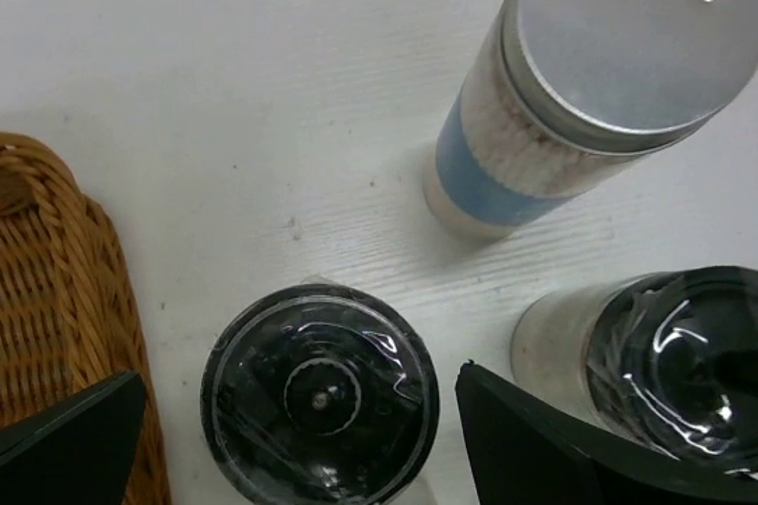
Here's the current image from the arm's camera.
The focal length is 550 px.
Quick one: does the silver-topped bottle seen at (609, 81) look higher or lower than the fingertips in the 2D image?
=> In the 2D image, the silver-topped bottle seen at (609, 81) appears higher than the fingertips.
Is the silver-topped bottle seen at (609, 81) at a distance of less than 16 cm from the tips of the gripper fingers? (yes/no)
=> yes
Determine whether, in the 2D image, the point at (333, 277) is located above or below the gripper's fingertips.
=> In the 2D image, the point at (333, 277) is above the gripper's fingertips.
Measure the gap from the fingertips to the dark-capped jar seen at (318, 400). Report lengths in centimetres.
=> 1.1 cm away.
